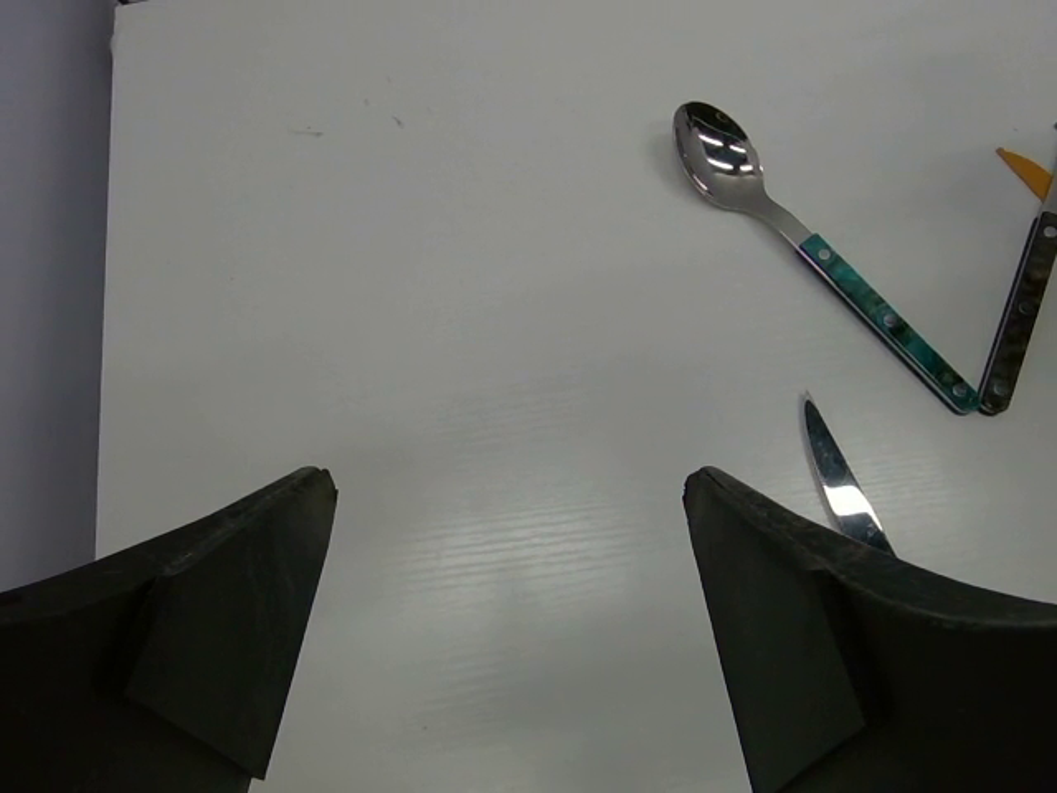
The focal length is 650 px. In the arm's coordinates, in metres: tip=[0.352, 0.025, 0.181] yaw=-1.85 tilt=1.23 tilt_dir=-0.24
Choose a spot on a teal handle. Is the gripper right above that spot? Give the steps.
Teal handle: pixel (889, 326)
Where the gripper would land: (557, 555)
Offset right in the image ≈ 0.165 m
Offset up in the image ≈ 0.106 m
Image right, in the arm's axes = (cos(yaw), sin(yaw)) = (cos(-1.85), sin(-1.85)) = (-0.276, -0.961)
Image up, in the arm's axes = (-sin(yaw), cos(yaw)) = (0.961, -0.276)
Move = offset right × image right + offset up × image up = 0.165 × (-0.276, -0.961) + 0.106 × (0.961, -0.276) = (0.056, -0.188) m
Goal = tip + move = (0.352, 0.025) + (0.056, -0.188) = (0.408, -0.163) m
Length of the move = √(0.056² + (-0.188)²) = 0.196 m
Lined up (within 0.02 m)? 0.196 ≥ 0.02, so no
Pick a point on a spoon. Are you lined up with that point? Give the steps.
Spoon: pixel (720, 161)
Where the gripper would land: (557, 555)
Offset right in the image ≈ 0.090 m
Offset up in the image ≈ 0.197 m
Image right, in the arm's axes = (cos(yaw), sin(yaw)) = (cos(-1.85), sin(-1.85)) = (-0.276, -0.961)
Image up, in the arm's axes = (-sin(yaw), cos(yaw)) = (0.961, -0.276)
Move = offset right × image right + offset up × image up = 0.090 × (-0.276, -0.961) + 0.197 × (0.961, -0.276) = (0.164, -0.141) m
Goal = tip + move = (0.352, 0.025) + (0.164, -0.141) = (0.516, -0.116) m
Length of the move = √(0.164² + (-0.141)²) = 0.216 m
Lined up (within 0.02 m)? 0.216 ≥ 0.02, so no
